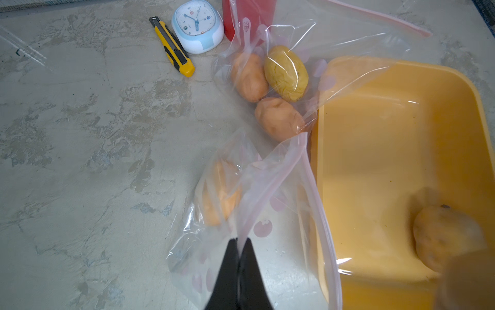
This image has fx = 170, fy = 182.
Between the yellow plastic tray and the rough yellow potato at <286, 73>, which is at greater depth? Tell me briefly.
Looks like the yellow plastic tray.
How long is the rough yellow potato at <286, 73> at its longest point? Answer in a sentence.
My estimate is 8.1 centimetres.
